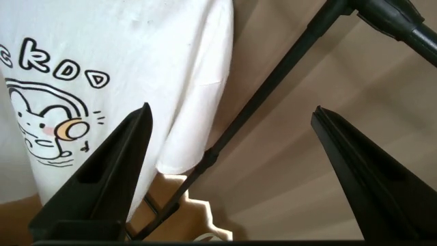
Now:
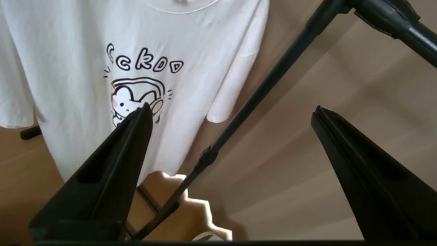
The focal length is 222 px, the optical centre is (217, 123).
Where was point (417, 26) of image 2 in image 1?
[421, 29]
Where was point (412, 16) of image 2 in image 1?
[416, 18]
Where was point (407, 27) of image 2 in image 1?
[411, 29]
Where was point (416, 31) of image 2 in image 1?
[420, 33]
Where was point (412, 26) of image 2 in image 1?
[416, 29]
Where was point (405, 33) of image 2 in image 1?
[408, 35]
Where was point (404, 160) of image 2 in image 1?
[406, 162]
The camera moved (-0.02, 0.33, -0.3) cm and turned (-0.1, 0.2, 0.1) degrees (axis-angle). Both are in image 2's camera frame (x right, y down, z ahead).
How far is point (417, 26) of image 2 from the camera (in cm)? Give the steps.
Match in image 1: (421, 29)
Lens distortion: small
Corrected for the turn = (421, 29) rotated by (0.1, -0.2, -0.1) degrees = (420, 28)
Shift in x = 420 - 417 = 3 px, too small to triangulate
Depth ≈ 20.8 cm
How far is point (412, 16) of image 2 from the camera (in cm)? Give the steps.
Match in image 1: (416, 18)
Lens distortion: small
Corrected for the turn = (416, 18) rotated by (0.1, -0.2, -0.1) degrees = (415, 18)
Shift in x = 415 - 412 = 3 px, too small to triangulate
Depth ≈ 20.9 cm
